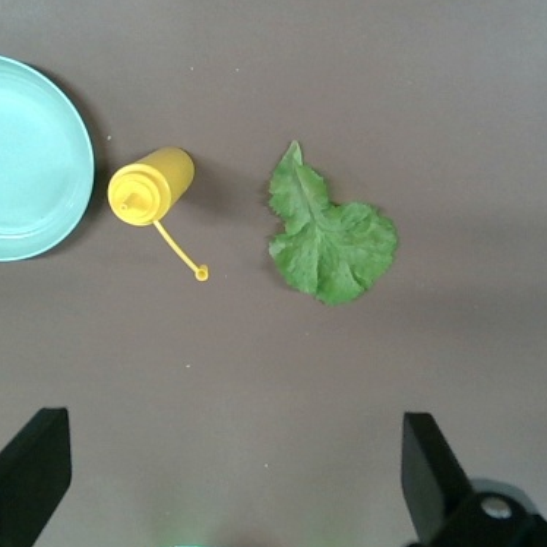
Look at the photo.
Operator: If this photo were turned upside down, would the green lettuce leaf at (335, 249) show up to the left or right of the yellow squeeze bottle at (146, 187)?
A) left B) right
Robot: A)
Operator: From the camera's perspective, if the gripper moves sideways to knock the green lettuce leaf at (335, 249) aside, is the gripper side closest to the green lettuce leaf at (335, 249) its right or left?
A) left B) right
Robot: B)
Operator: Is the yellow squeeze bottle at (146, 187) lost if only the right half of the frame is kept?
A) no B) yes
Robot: B)
